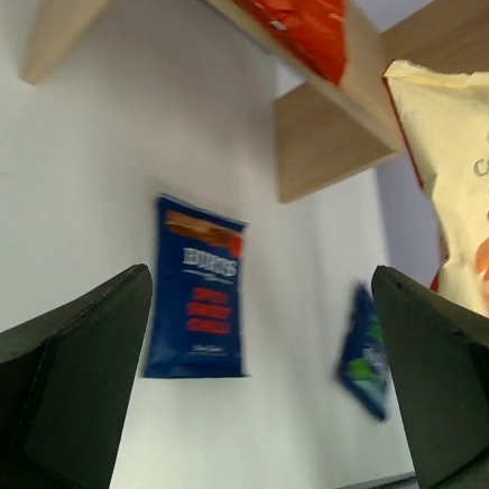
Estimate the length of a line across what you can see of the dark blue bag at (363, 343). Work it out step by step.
True size: about 19.7 cm
Endpoints: (363, 286), (363, 405)
Apparent size = 405 - 286 = 119 px
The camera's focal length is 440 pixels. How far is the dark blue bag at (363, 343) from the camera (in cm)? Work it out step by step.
Depth = focal length * true size / apparent size = 440 * 19.7 / 119 = 72.8 cm
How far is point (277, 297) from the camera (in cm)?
61.6
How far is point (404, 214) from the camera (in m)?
1.007
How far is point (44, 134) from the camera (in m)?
0.427
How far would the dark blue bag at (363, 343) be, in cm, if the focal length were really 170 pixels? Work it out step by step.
Depth = focal length * true size / apparent size = 170 * 19.7 / 119 = 28.1 cm
